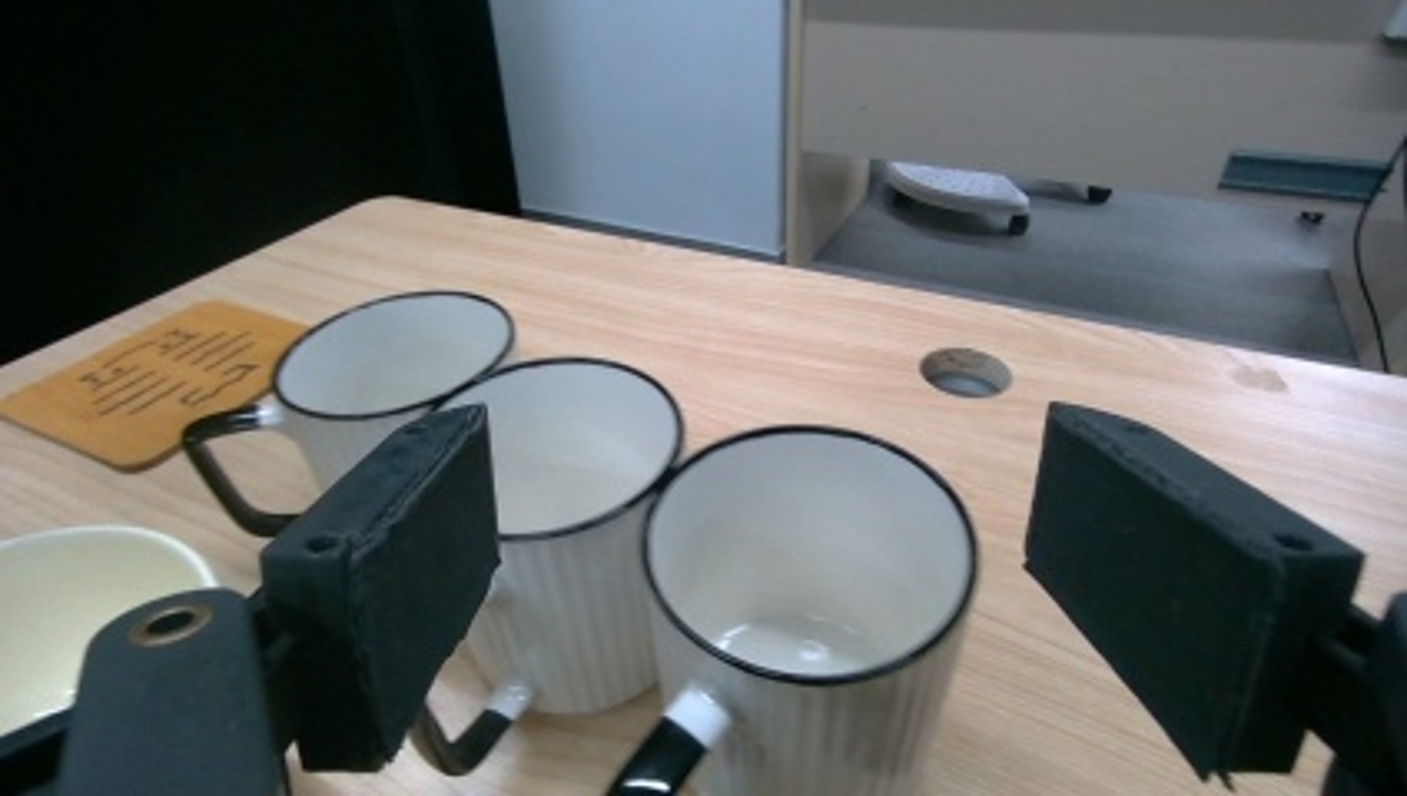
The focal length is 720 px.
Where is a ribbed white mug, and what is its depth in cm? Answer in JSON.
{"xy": [582, 416], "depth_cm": 26.2}
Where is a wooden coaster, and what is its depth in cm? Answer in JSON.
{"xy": [114, 406], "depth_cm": 41.1}
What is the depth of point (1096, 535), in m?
0.084
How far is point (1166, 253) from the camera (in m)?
1.750
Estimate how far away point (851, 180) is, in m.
1.948
